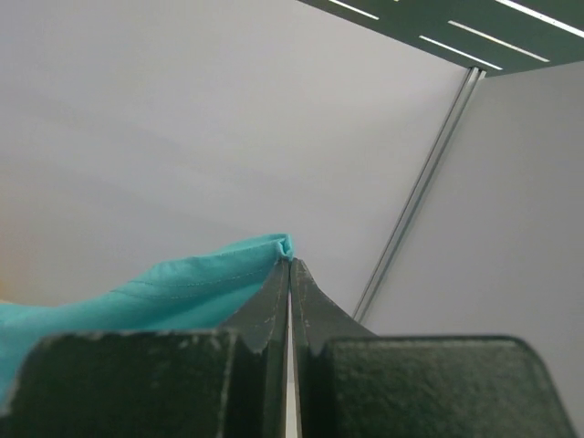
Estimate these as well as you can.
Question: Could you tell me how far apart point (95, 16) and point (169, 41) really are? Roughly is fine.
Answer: 16 centimetres

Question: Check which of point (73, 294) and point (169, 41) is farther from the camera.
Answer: Point (73, 294)

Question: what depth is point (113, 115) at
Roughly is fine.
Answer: 83 centimetres

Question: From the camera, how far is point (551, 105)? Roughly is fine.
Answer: 59 centimetres

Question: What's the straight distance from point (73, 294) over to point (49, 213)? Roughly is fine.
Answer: 23 centimetres

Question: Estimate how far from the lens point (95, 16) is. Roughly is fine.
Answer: 76 centimetres

